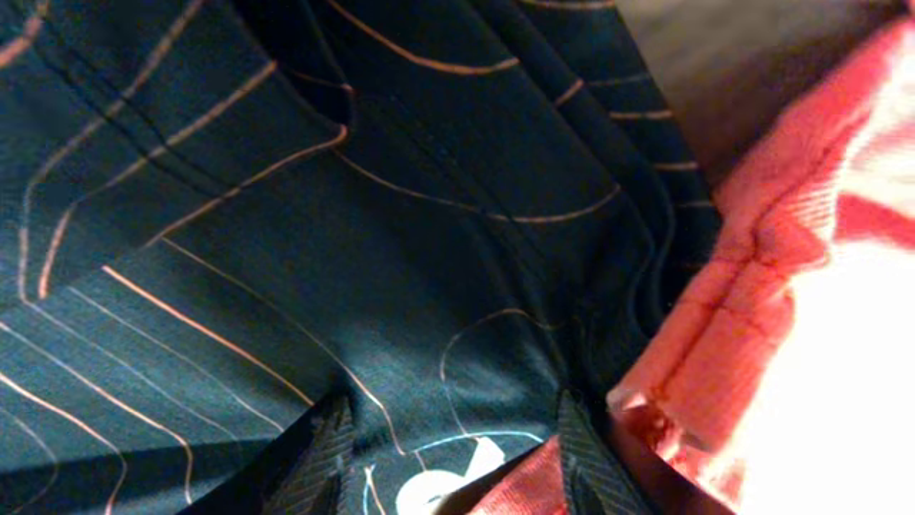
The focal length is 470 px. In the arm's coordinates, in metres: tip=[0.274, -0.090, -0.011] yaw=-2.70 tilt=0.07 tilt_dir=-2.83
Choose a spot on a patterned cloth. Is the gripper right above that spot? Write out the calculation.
Patterned cloth: pixel (353, 198)
Where the gripper would land: (450, 407)
Error right in the picture ≈ -0.017 m
Error up in the picture ≈ 0.047 m
Picture right, in the arm's axes = (cos(yaw), sin(yaw)) = (cos(-2.70), sin(-2.70)) = (-0.904, -0.427)
Picture up, in the arm's axes = (-sin(yaw), cos(yaw)) = (0.427, -0.904)
Move = error right × picture right + error up × picture up = -0.017 × (-0.904, -0.427) + 0.047 × (0.427, -0.904) = (0.035, -0.035) m
New position = tip + move = (0.274, -0.090) + (0.035, -0.035) = (0.309, -0.125) m
Length of the move = √(0.035² + (-0.035)²) = 0.049 m
Lined up (within 0.02 m)? 0.049 ≥ 0.02, so no
